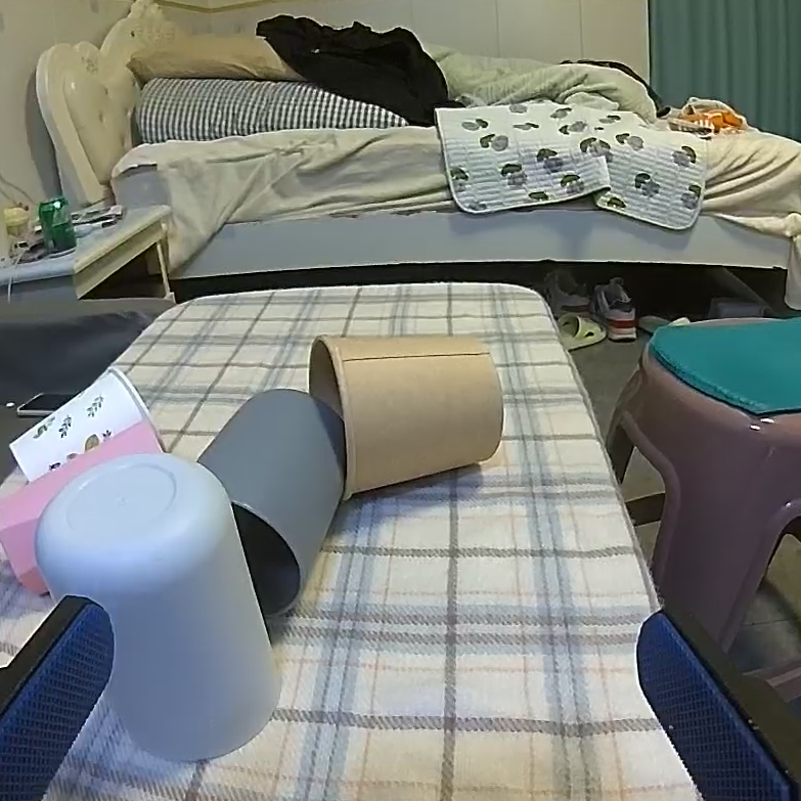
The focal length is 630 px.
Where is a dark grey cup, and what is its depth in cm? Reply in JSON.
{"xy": [278, 452], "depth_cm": 27.5}
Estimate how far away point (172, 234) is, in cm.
152.7
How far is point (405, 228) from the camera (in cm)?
148.9
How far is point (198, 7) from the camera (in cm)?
238.9
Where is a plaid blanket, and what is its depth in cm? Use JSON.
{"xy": [460, 790], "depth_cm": 19.4}
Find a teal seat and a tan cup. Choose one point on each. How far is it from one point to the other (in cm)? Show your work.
Teal seat: at (796, 365), depth ≈ 53.2 cm
Tan cup: at (420, 402), depth ≈ 31.2 cm
Gap in the image plane ≈ 40.1 cm
Depth gap = 53.2 - 31.2 = 22.0 cm
Straight-line distance = √(gap in the image plane² + depth gap²) = √(40.1² + 22.0²) = 45.7 cm
